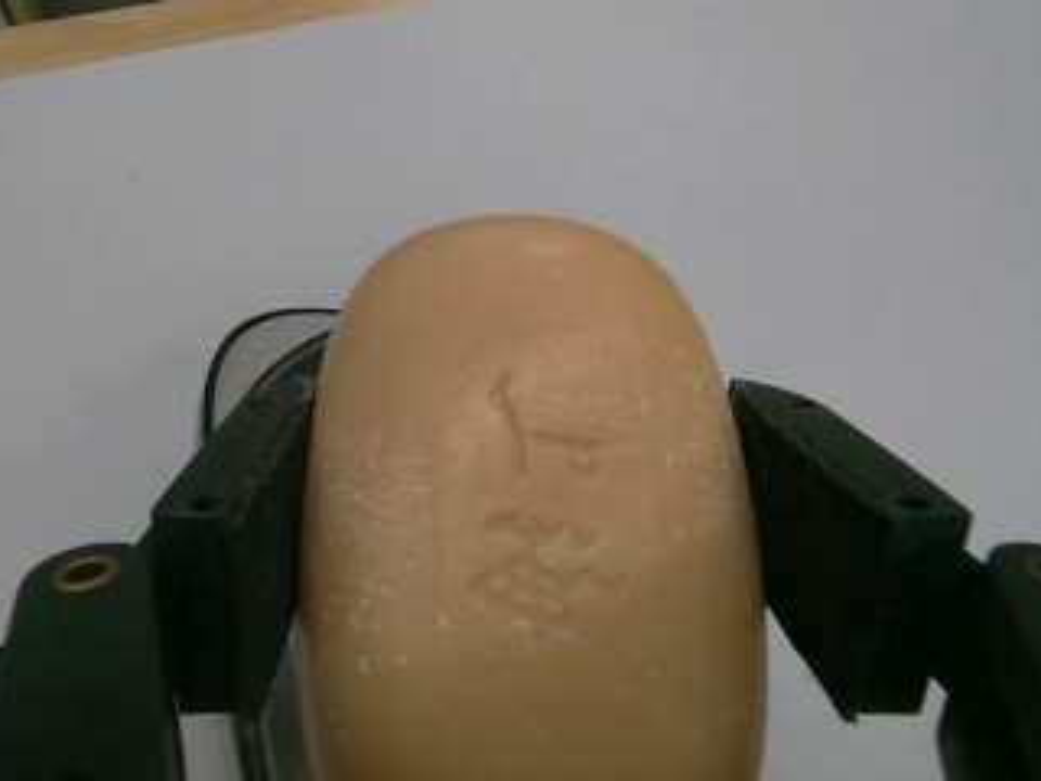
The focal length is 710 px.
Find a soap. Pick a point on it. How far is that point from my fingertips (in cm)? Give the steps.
Where the fingertips would meet: pixel (506, 437), depth: about 11.4 cm
Soap: pixel (535, 632), depth: about 6.9 cm
Ahead = object depth - fingertip depth = 6.9 - 11.4 = -4.5 cm
Right of the fingertips: about -0.1 cm
Down from the fingertips: about 1.6 cm
Total distance = sqrt(ahead^2 + right^2 + down^2) = sqrt((-4.5)^2 + (-0.1)^2 + 1.6^2) = 4.8 cm
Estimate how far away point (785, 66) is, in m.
0.316
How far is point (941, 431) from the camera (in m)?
0.212
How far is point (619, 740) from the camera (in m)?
0.068
